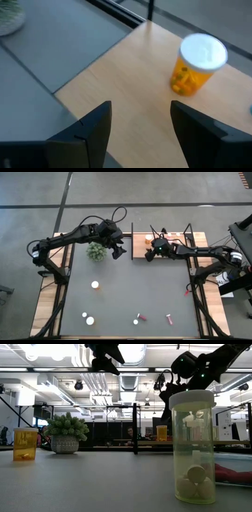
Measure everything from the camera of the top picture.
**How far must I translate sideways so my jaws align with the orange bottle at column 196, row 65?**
4.9 centimeters to the right.

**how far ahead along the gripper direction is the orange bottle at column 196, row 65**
3.8 centimeters.

